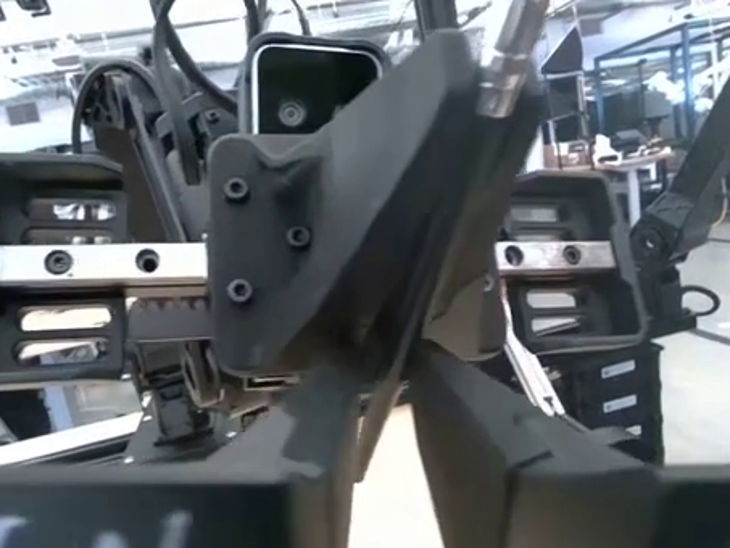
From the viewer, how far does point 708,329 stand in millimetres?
2763

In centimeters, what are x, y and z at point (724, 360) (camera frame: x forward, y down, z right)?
(242.1, 39.0, 162.2)

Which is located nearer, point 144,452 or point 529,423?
point 529,423

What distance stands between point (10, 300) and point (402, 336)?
0.326 feet

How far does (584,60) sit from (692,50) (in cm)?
86.7

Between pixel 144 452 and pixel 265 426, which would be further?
pixel 144 452

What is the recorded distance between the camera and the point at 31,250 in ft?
0.407

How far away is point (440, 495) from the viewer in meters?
0.086

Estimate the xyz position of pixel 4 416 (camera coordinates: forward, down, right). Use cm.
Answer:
(178.8, 51.0, -129.1)

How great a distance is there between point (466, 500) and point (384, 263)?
3.9cm

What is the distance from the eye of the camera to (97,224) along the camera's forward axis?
142 millimetres

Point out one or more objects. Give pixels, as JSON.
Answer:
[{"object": "thin brush", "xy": [516, 39]}]

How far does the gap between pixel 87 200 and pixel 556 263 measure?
13.9 centimetres

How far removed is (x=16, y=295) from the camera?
125 millimetres

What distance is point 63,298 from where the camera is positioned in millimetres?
128

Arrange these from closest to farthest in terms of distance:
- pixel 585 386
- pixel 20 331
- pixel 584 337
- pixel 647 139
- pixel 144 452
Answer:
pixel 20 331 < pixel 584 337 < pixel 144 452 < pixel 585 386 < pixel 647 139

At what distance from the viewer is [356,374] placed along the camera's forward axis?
92 millimetres

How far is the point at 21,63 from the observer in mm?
3970
